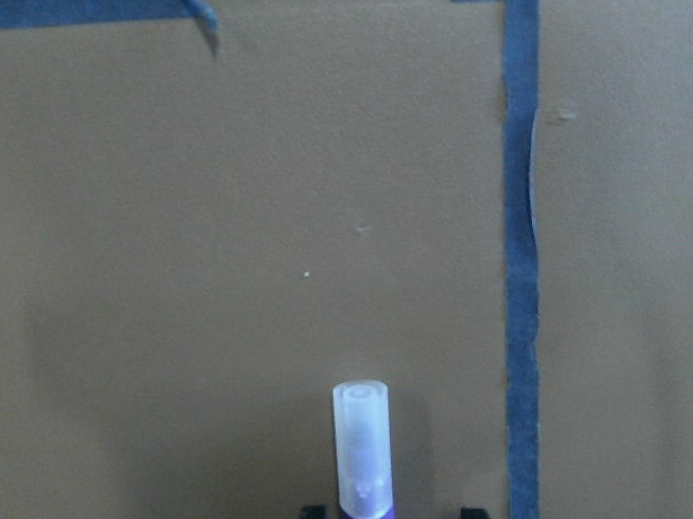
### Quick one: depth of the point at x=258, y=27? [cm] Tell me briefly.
13.9 centimetres.

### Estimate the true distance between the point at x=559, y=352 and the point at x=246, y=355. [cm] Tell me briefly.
Roughly 9.3 centimetres in a straight line.

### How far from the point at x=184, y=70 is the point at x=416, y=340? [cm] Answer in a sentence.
It's about 10.0 centimetres.

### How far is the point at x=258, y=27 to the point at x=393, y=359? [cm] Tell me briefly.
Somewhere around 10.0 centimetres.

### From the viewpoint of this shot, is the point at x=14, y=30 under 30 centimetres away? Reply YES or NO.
YES

